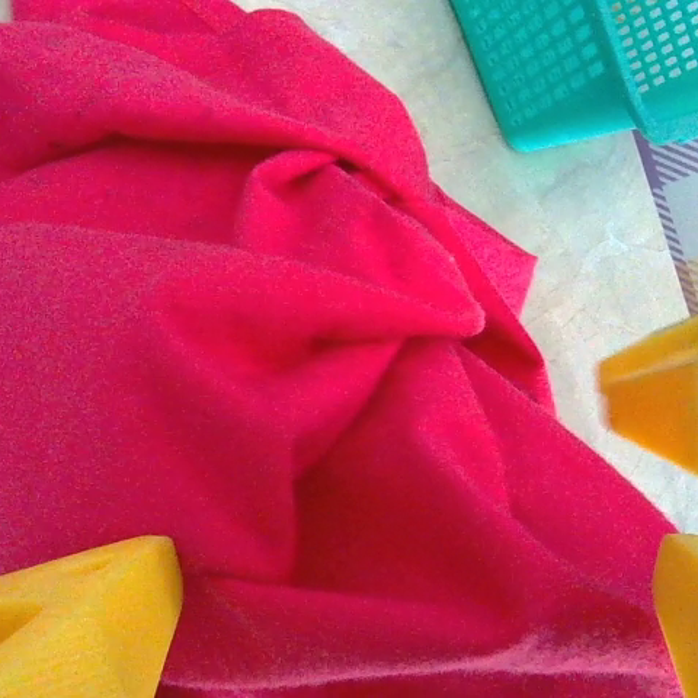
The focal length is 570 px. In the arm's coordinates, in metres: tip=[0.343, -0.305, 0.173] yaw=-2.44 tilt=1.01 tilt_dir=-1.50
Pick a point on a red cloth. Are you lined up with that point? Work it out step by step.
Red cloth: at (240, 342)
Spot straight below the gripper: (364, 563)
Offset right in the image: about -0.021 m
Offset up in the image: about 0.040 m
Image right, in the arm's axes = (cos(yaw), sin(yaw)) = (cos(-2.44), sin(-2.44)) = (-0.764, -0.645)
Image up, in the arm's axes = (-sin(yaw), cos(yaw)) = (0.645, -0.764)
Move = offset right * image right + offset up * image up = -0.021 * (-0.764, -0.645) + 0.040 * (0.645, -0.764) = (0.042, -0.017) m
New position = tip + move = (0.343, -0.305) + (0.042, -0.017) = (0.385, -0.322) m
Distance to move = sqrt(0.042^2 + (-0.017)^2) = 0.045 m
Lined up (within 0.02 m)? 0.045 >= 0.02, so no
